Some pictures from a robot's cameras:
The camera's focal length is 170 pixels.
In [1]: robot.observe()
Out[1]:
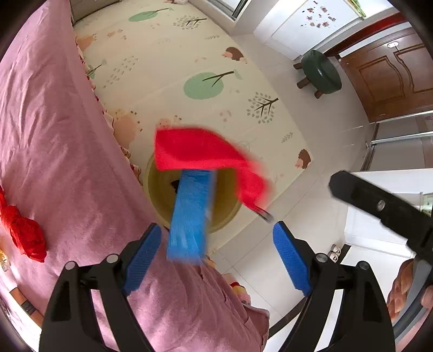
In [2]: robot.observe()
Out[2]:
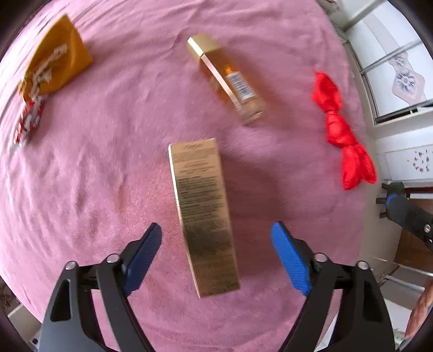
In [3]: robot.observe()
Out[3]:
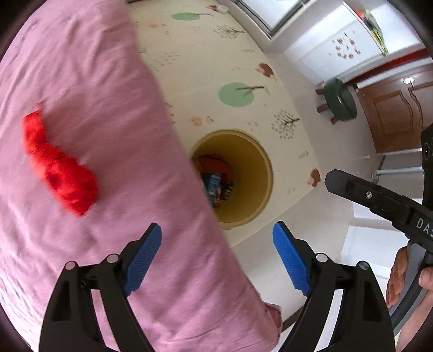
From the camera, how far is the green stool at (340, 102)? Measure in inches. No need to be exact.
32 inches
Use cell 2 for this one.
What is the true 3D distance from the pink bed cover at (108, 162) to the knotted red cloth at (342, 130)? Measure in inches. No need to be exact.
11 inches
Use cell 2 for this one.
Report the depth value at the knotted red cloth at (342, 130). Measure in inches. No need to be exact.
6 inches
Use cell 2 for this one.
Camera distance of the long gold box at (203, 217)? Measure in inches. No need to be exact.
5 inches
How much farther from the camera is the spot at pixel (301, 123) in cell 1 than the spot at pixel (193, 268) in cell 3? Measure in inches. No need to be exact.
29 inches
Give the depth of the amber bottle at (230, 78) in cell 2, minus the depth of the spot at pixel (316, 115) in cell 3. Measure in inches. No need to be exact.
-34 inches
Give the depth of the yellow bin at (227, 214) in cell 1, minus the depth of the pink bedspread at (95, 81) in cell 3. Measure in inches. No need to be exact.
13 inches
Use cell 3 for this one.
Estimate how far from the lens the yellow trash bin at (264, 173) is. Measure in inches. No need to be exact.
21 inches
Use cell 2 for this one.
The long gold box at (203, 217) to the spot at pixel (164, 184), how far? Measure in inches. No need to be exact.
2 inches
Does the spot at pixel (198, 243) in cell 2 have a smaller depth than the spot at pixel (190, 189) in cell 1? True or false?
true
